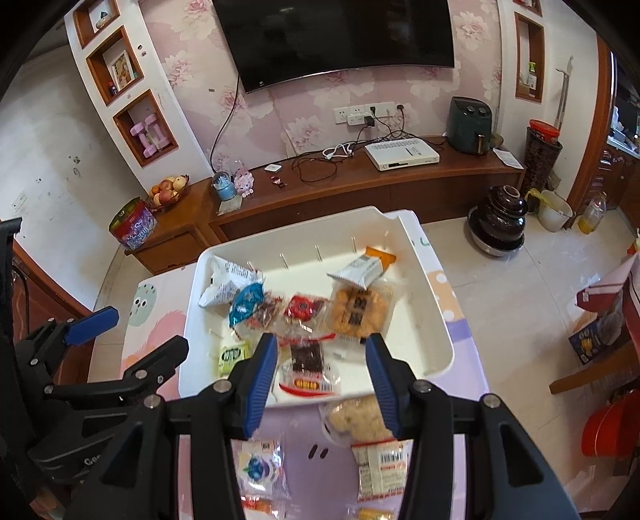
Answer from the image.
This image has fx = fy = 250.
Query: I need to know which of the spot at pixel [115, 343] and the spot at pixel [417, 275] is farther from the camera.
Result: the spot at pixel [115, 343]
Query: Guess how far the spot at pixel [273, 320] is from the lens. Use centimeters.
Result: 32.0 cm
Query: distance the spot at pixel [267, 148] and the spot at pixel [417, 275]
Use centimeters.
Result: 122.3 cm
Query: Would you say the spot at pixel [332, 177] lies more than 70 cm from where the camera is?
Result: yes
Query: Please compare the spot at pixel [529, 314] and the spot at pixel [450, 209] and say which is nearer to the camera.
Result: the spot at pixel [529, 314]
